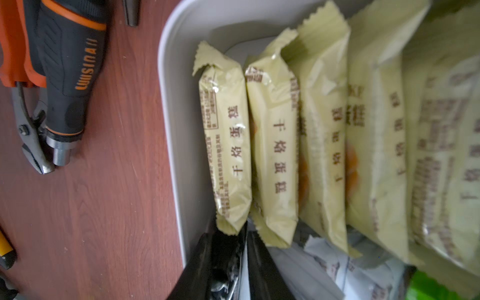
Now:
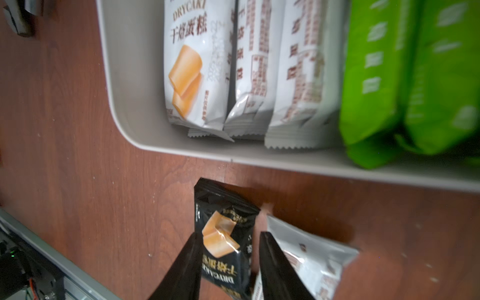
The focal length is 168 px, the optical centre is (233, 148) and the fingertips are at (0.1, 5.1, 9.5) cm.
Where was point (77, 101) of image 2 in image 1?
[111, 233]
